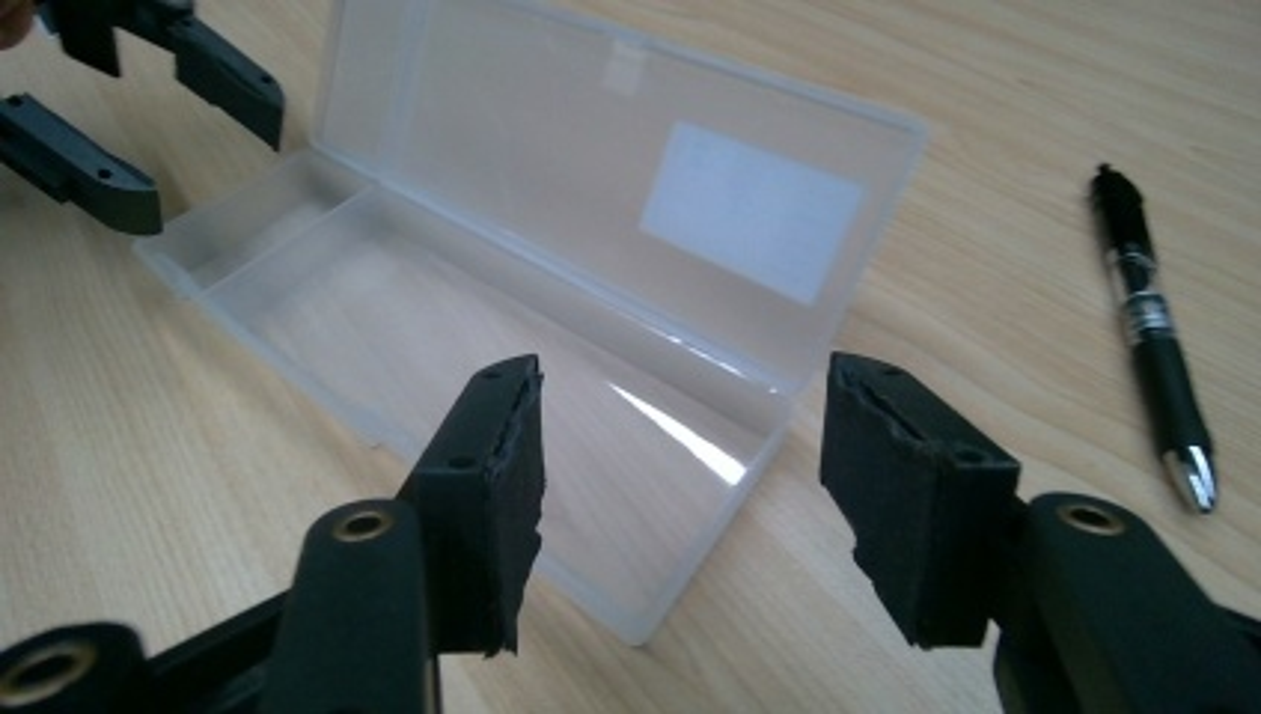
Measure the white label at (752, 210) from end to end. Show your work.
Physical size ≈ 5.3 cm
Edge pixels: (661, 171), (836, 246)
Size in pixels = √((836 - 661)² + (246 - 171)²) = 190 px
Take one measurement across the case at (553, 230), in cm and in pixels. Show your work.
Physical size ≈ 13.8 cm
Edge pixels: (387, 445), (694, 50)
Size in pixels = √((694 - 387)² + (445 - 50)²) = 500 px
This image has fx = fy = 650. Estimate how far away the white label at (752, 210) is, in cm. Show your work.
Distance from the camera = focal length × physical size / size in pixels = 650 × 5.3 / 190 = 18.1 cm
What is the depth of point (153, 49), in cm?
34.4
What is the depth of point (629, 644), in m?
0.15
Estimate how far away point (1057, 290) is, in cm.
21.7
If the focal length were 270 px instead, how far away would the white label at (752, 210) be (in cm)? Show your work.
Distance from the camera = focal length × physical size / size in pixels = 270 × 5.3 / 190 = 7.5 cm
